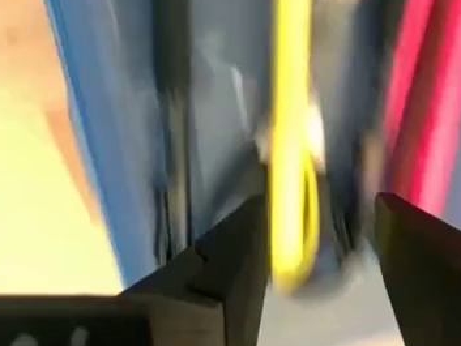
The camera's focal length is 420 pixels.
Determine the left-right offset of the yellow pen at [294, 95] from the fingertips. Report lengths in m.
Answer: About 0.006 m to the left.
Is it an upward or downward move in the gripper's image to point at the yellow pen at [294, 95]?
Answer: Looks like up.
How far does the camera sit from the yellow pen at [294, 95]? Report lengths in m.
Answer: 0.127 m from the camera.
